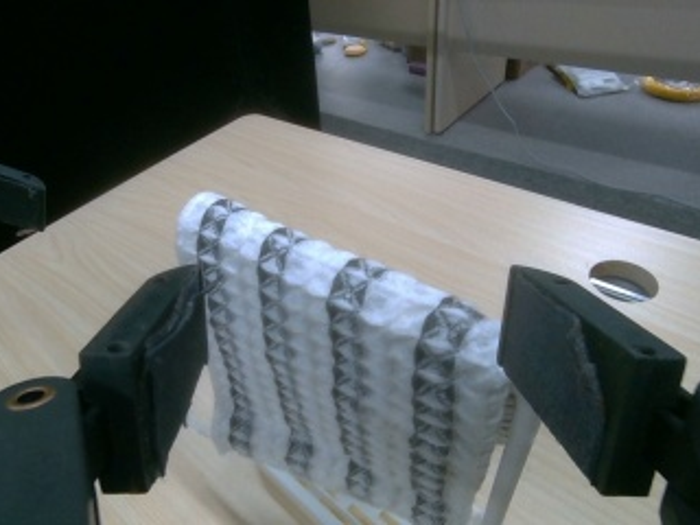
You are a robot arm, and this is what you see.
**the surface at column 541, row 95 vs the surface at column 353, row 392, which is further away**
The surface at column 541, row 95

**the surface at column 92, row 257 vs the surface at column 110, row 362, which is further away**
The surface at column 92, row 257

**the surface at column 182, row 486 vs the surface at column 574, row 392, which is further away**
The surface at column 182, row 486

